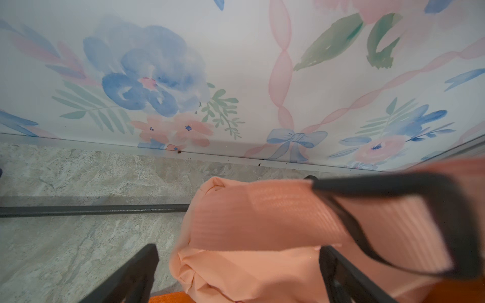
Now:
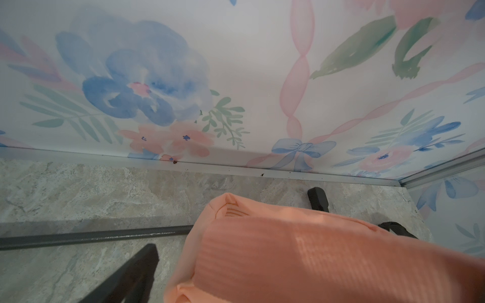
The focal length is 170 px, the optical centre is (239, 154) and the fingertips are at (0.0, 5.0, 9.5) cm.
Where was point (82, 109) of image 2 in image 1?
[101, 102]
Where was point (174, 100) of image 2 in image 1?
[177, 92]
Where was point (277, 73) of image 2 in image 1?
[263, 66]
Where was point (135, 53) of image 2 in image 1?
[144, 52]
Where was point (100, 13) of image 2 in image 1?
[118, 21]
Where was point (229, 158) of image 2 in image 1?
[228, 148]
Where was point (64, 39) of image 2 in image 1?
[89, 42]
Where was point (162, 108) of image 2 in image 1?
[166, 100]
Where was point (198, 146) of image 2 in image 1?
[199, 135]
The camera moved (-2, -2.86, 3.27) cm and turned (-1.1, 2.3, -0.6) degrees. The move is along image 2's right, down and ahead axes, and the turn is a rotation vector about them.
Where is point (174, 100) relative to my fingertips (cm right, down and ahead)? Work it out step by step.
Same point in image 1: (177, 92)
Lens distortion: small, but non-square pixels can throw off triangulation
Depth by eye ≈ 22.5 cm
Right of the camera ≈ -8.6 cm
Down from the camera ≈ -6.8 cm
Offset = (right, down, depth) - fingertips = (-8.6, -6.8, 22.5) - (0.0, 5.0, 9.5) = (-8.6, -11.8, 13.0) cm
Between the fingers? no
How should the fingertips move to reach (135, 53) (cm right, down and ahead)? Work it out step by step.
Same point in image 1: (144, 52)
Lens distortion: small
Corrected for the turn = (144, 52) rotated by (1.1, -2.3, 0.6) degrees = (135, 44)
Parallax in y = 44 - 53 = -9 px, too small to triangulate
Depth by eye ≈ 17.2 cm
Right of the camera ≈ -10.5 cm
Down from the camera ≈ -9.6 cm
Offset = (right, down, depth) - fingertips = (-10.5, -9.6, 17.2) - (0.0, 5.0, 9.5) = (-10.5, -14.6, 7.7) cm
Between the fingers? no
